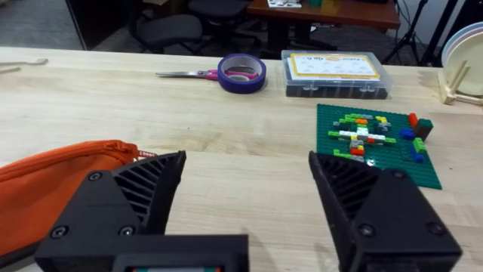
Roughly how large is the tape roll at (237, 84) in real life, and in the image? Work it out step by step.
Physical size ≈ 9.4 cm
Edges: (217, 73), (266, 73)
Size in the image = 266 - 217 = 49 px
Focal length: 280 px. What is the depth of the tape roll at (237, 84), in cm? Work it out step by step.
Depth = focal length · physical size / size in the image = 280 · 9.4 / 49 = 53.7 cm
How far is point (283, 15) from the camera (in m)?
1.438
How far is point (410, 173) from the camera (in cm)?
37.6
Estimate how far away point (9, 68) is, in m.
0.594
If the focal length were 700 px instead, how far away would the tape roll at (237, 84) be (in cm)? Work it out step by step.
Depth = focal length · physical size / size in the image = 700 · 9.4 / 49 = 134.3 cm
